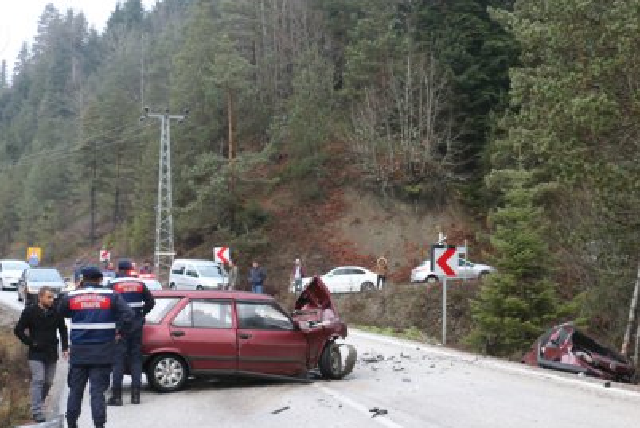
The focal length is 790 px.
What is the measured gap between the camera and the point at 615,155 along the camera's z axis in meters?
14.5

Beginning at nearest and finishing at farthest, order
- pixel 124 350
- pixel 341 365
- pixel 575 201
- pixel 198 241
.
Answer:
1. pixel 124 350
2. pixel 341 365
3. pixel 575 201
4. pixel 198 241

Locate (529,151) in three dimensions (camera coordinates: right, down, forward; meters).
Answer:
(4.31, -1.28, 16.00)

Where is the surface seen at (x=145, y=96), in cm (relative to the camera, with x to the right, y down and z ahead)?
(-1685, -1146, 7886)

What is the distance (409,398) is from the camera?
36.5 feet

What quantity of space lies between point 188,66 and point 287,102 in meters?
6.79

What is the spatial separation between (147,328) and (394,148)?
37164 mm

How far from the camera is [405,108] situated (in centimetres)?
4668

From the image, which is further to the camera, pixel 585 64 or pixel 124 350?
pixel 585 64

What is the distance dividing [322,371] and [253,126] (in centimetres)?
3851

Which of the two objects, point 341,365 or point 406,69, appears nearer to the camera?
point 341,365

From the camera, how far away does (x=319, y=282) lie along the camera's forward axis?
1413 cm

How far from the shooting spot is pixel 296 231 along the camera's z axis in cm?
4808

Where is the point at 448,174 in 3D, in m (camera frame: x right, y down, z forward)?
(7.57, -2.35, 46.25)

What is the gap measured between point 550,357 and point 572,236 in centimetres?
854

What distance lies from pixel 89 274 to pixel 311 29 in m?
53.1

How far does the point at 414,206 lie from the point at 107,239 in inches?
1272

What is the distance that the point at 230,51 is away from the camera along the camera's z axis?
165 ft

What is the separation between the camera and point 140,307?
11300 millimetres

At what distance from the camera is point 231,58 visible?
4907 centimetres

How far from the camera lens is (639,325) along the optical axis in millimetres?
23409

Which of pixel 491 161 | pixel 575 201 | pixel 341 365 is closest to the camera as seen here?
pixel 341 365

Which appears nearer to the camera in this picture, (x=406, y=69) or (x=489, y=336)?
(x=489, y=336)
